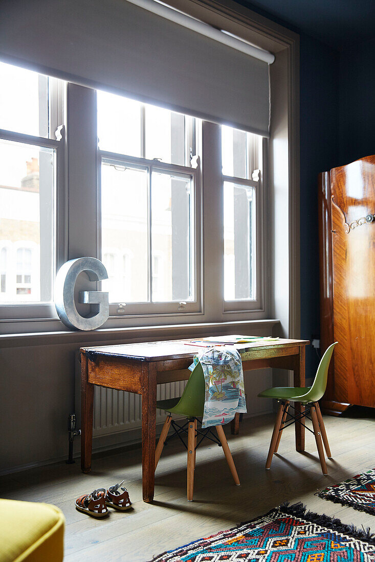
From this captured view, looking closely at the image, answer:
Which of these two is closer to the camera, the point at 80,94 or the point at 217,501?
the point at 217,501

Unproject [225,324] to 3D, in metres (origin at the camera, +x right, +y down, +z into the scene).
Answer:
(0.30, 0.35, 3.93)

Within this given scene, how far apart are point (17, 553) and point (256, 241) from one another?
12.0 ft

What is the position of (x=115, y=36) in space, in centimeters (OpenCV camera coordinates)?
(-49, -167, 334)

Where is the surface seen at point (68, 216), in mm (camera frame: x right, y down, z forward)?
(-755, -412, 3129)

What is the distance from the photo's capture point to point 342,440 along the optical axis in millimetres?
3428

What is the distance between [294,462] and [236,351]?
2.88 feet

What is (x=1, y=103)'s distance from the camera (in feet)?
9.71

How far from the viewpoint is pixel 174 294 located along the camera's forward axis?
3.84m

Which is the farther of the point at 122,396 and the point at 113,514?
the point at 122,396

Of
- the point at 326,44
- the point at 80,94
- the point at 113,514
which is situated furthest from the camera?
the point at 326,44

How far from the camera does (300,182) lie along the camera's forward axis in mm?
4488

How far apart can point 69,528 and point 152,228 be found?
2.14m

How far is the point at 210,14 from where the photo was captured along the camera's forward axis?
12.5 feet

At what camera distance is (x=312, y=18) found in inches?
171

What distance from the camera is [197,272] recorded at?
3.94 m

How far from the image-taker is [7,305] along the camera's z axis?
289cm

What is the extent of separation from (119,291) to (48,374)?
2.62 feet

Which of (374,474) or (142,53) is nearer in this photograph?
(374,474)

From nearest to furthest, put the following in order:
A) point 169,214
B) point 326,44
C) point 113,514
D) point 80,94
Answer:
point 113,514 < point 80,94 < point 169,214 < point 326,44

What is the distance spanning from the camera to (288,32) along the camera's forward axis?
172 inches

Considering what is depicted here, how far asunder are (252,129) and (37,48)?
2015mm

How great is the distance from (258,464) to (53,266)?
175cm
